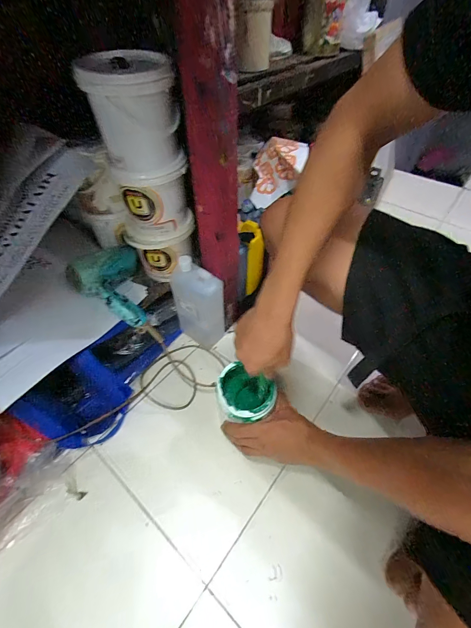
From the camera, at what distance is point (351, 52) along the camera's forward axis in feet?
2.46

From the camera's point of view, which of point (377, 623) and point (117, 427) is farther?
point (117, 427)

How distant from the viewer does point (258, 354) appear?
1.288ft

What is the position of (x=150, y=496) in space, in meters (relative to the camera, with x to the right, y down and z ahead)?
(-0.141, 0.300, 0.519)

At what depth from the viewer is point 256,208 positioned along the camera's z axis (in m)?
0.70

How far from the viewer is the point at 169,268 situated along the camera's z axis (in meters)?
0.60

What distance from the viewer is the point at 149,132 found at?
407 mm

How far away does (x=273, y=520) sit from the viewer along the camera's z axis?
19.75 inches

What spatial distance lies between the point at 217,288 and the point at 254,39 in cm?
51.1

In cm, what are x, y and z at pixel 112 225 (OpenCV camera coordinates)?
(-24.3, -17.8, 58.5)

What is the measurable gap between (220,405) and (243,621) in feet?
0.92

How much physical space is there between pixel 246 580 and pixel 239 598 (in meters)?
0.02

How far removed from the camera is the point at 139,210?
1.616 ft

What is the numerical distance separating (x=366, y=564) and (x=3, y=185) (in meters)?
0.79

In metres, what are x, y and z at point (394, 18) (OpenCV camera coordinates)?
(0.439, -0.817, 0.768)

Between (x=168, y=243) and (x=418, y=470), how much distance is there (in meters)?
0.47

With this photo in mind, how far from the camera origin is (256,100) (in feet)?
1.91

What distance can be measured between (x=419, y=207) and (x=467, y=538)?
1.33 m

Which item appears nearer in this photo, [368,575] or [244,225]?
[368,575]

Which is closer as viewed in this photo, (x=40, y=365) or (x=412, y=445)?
(x=412, y=445)

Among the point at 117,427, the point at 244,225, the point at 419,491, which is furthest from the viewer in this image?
the point at 244,225

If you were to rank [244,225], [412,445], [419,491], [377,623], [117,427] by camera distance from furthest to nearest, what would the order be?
[244,225], [117,427], [377,623], [412,445], [419,491]

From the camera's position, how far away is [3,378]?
44.0 cm
